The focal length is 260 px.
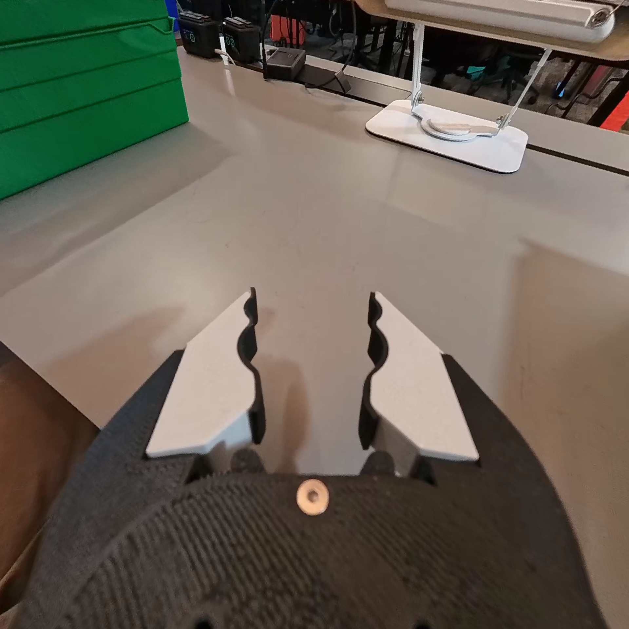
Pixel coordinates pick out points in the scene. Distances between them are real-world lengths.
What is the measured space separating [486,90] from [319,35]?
5.879ft

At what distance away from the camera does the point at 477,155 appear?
14.55 inches

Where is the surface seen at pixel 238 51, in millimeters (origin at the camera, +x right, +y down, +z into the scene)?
(-156, -540, 541)

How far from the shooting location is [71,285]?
0.692 ft

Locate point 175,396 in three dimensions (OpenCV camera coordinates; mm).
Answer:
(-39, 23, 74)

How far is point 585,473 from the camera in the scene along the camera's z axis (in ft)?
0.509

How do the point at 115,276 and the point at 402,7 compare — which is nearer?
the point at 115,276

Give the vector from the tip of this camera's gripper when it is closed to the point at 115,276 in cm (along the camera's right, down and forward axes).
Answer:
(-16.5, -1.7, 6.6)

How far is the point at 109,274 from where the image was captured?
22.0 cm

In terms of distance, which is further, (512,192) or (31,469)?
(512,192)

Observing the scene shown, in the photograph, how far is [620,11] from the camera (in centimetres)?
22.8

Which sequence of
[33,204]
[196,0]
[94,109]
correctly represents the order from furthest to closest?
[196,0]
[94,109]
[33,204]

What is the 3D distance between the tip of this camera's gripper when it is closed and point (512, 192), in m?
0.331

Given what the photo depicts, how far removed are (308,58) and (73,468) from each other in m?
0.825

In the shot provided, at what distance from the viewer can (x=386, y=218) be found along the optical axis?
284 millimetres

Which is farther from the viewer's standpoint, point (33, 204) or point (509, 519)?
point (33, 204)

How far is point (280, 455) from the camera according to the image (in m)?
0.152

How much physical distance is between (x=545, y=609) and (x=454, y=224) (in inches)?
12.10

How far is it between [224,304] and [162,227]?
118 millimetres

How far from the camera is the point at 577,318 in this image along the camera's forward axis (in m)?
0.220

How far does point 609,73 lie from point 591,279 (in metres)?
4.028

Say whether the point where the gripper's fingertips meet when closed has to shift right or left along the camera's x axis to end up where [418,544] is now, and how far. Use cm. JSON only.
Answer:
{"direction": "right", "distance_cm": 1.7}

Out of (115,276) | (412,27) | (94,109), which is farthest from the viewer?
(412,27)

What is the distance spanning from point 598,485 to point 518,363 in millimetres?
77

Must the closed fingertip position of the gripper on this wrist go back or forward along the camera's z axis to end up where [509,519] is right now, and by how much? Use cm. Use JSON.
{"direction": "back", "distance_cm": 10.2}

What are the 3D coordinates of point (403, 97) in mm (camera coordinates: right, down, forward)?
(167, -409, 496)

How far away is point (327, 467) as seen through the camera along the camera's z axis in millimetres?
150
